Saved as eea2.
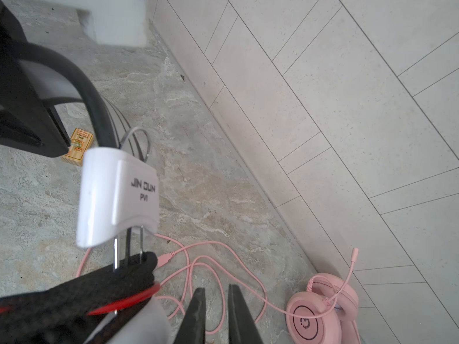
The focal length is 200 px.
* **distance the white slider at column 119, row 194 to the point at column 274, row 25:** 464 millimeters
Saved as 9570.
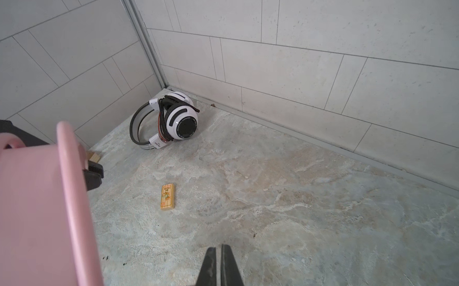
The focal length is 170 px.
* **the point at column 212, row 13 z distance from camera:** 460 millimeters
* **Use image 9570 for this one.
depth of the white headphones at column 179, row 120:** 473 millimeters
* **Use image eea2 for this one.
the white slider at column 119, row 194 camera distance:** 73 millimeters
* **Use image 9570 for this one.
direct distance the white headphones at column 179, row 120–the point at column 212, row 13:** 264 millimeters
